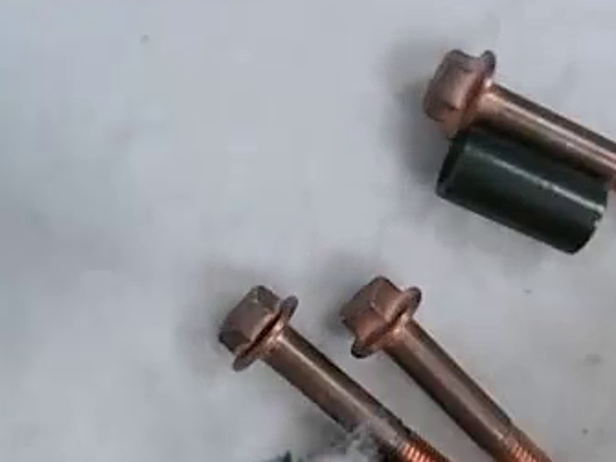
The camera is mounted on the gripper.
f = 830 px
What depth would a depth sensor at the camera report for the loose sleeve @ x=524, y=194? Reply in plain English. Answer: Looks like 18.0 centimetres.
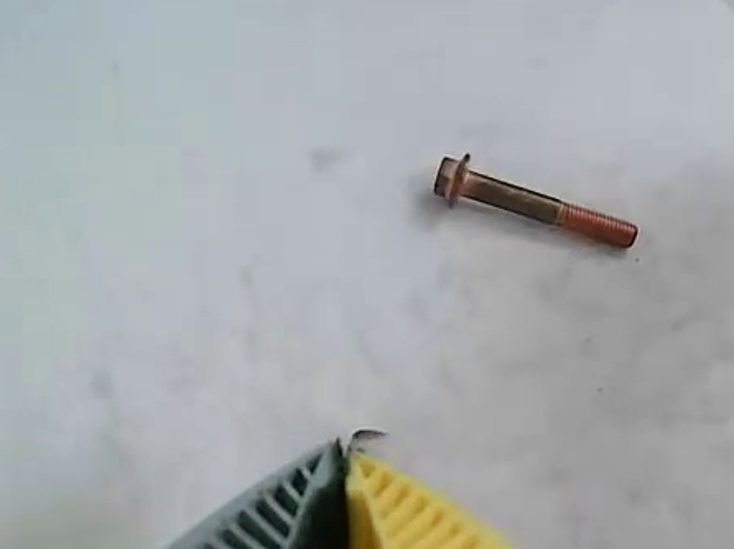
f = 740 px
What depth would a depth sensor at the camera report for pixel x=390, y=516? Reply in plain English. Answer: Looks like 10.9 centimetres.
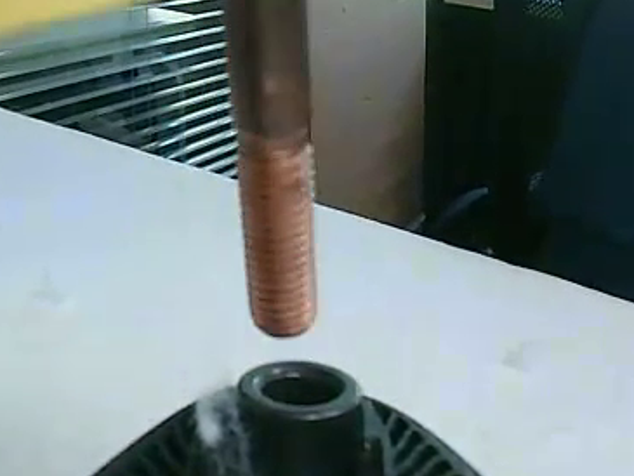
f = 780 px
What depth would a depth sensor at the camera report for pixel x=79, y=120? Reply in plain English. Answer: Looks like 99.7 centimetres.
